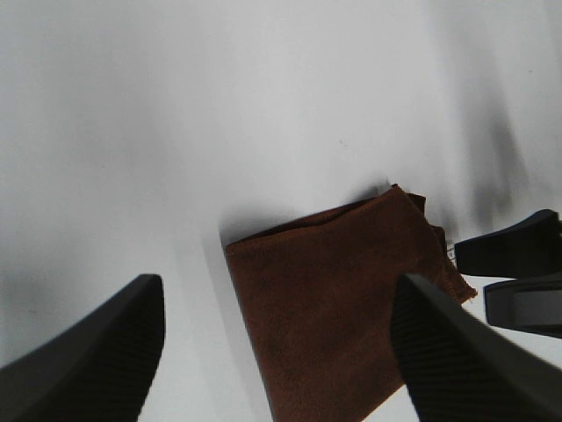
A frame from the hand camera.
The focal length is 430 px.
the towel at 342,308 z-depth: 30.3cm
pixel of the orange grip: Not in the image
